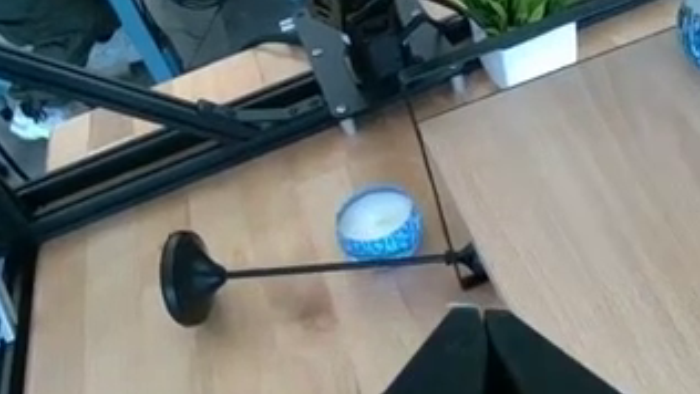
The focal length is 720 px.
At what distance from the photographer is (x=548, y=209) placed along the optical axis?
325 millimetres

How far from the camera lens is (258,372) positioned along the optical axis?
494 millimetres

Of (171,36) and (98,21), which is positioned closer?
(98,21)

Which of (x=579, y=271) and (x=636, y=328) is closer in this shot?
(x=636, y=328)

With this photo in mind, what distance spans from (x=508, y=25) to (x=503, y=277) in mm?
299

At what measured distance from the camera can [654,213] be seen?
0.304 m

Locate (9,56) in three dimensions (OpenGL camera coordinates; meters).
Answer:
(-0.254, 0.105, -0.570)

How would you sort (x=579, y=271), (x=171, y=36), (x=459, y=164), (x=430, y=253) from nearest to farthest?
(x=579, y=271) < (x=459, y=164) < (x=430, y=253) < (x=171, y=36)

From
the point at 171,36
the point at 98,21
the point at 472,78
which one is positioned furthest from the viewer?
the point at 171,36

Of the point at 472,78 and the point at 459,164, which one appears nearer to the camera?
the point at 459,164

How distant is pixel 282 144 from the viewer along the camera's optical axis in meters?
0.664

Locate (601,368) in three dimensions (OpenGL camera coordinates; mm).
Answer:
(95, -65, -261)

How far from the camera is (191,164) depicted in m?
0.661

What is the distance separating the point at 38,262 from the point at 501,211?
1.542 feet

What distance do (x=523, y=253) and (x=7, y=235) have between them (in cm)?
49.9

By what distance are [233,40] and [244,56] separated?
4.757ft

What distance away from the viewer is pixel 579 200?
1.059ft

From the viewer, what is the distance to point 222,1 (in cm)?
241.4

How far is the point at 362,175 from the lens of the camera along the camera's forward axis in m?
0.606

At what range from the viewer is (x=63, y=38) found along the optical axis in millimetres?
2029

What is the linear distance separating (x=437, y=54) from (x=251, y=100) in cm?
18.8

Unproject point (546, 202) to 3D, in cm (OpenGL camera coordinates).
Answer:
(9.2, -0.3, -32.8)

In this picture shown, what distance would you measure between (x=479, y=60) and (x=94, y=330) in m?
0.392
